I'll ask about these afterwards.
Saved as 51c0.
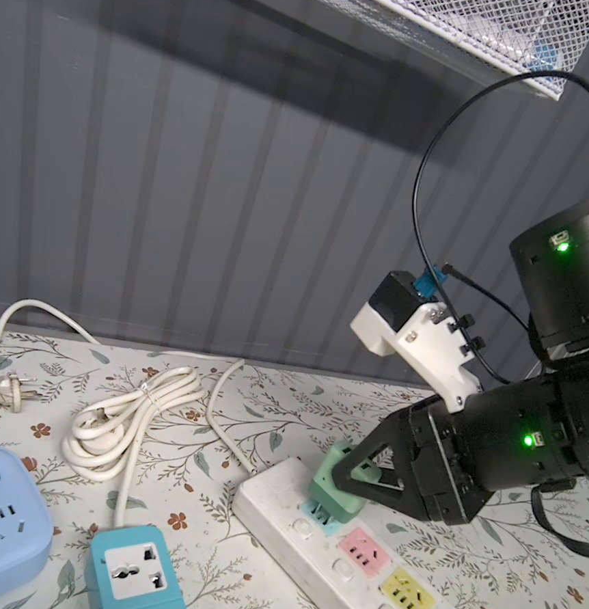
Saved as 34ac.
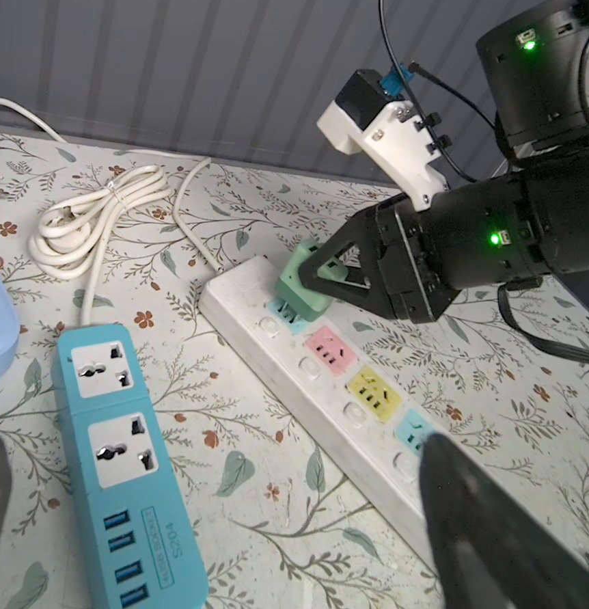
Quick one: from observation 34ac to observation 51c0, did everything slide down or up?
Down.

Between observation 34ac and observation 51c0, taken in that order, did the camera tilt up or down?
Up.

